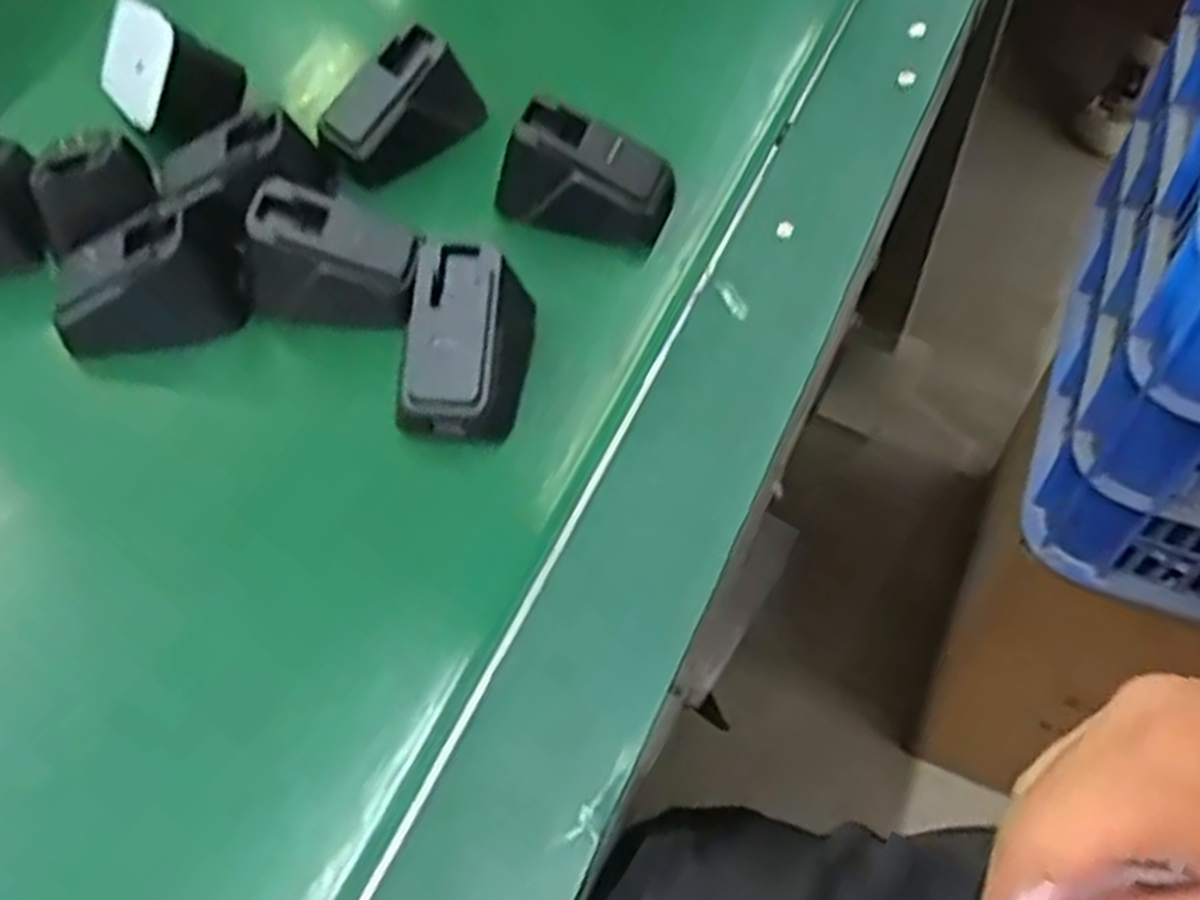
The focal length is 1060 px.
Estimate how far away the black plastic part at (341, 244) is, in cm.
40.8
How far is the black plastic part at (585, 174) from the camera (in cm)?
42.1
